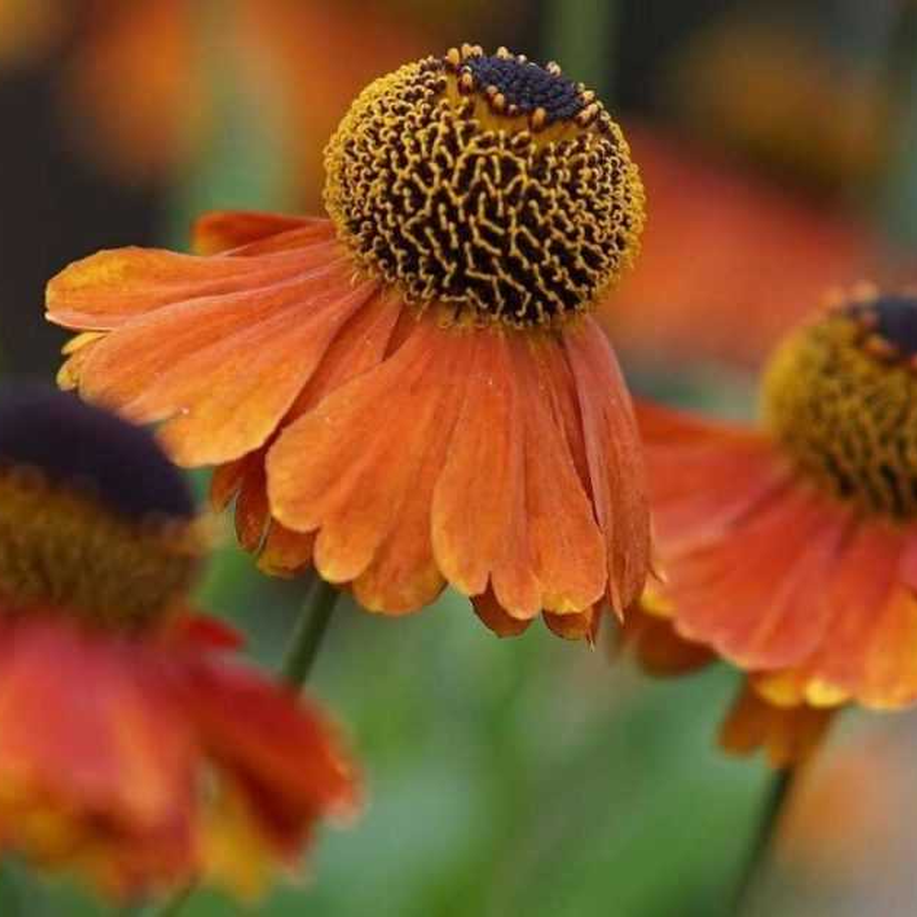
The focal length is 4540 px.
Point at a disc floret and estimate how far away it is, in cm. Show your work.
Pixel: (486, 189)
Endpoints: (332, 137), (636, 239)
Apparent size = √((636 - 332)² + (239 - 137)²) = 321 px
Physical size ≈ 1.9 cm
Depth = focal length · physical size / apparent size = 4540 · 1.9 / 321 = 26.9 cm
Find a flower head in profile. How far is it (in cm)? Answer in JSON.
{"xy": [10, 651], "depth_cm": 27.1}
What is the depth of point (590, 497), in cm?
26.1
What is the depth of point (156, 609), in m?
0.28
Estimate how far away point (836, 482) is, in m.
0.32
